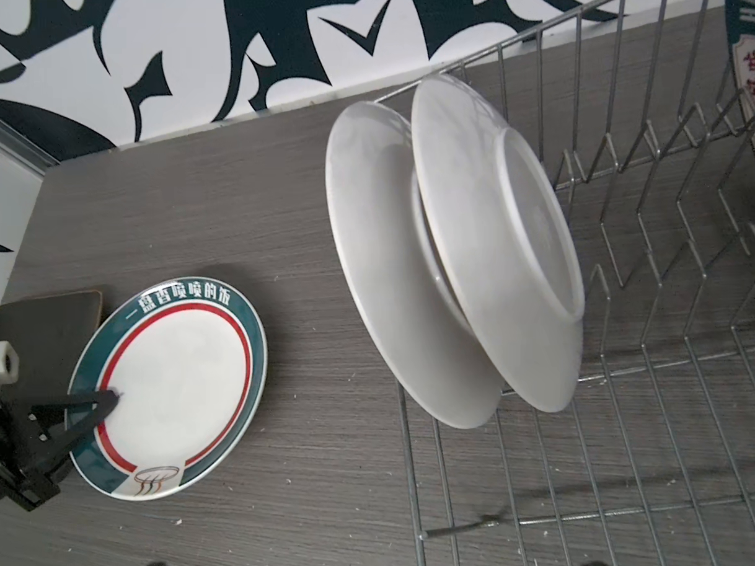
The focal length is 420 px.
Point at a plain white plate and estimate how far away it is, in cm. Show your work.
Pixel: (414, 320)
Edge pixels: (344, 111), (460, 427)
Apparent size = √((460 − 344)² + (427 − 111)²) = 337 px
Real size ≈ 17.0 cm
Depth = focal length × real size / apparent size = 420 × 17.0 / 337 = 21.2 cm
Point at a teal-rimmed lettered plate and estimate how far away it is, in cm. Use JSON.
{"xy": [178, 349], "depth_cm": 42.2}
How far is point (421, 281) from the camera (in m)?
0.20
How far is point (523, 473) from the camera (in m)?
0.30
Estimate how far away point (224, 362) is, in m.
0.40
